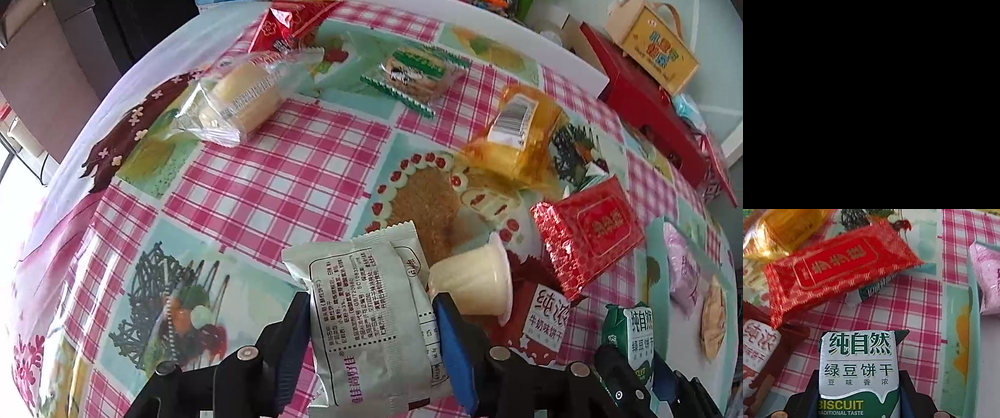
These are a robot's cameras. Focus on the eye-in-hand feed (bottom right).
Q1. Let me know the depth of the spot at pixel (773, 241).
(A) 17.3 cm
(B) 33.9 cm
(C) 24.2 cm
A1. (A) 17.3 cm

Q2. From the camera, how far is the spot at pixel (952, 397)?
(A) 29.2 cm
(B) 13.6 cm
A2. (B) 13.6 cm

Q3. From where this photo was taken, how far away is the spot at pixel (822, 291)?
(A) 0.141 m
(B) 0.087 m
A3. (A) 0.141 m

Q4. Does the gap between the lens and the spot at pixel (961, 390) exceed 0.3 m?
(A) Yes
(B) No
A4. (B) No

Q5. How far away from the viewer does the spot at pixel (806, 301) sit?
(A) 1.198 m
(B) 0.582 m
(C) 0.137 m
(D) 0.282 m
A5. (C) 0.137 m

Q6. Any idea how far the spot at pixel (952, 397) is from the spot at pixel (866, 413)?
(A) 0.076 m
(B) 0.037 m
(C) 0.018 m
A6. (A) 0.076 m

